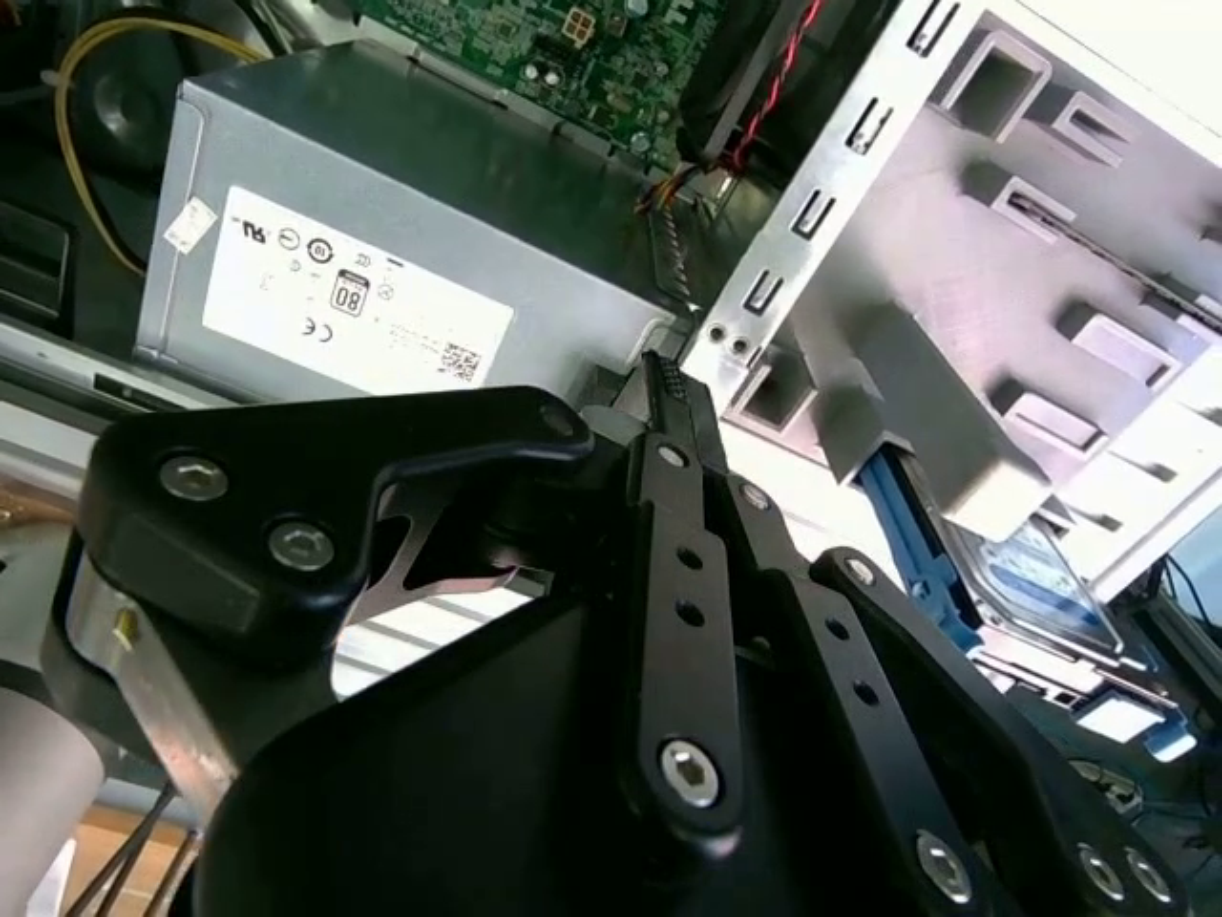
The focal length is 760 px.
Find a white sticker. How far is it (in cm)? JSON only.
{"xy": [308, 295], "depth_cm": 20.4}
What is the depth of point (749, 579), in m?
0.109
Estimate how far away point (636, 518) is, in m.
0.101
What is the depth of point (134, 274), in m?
0.270
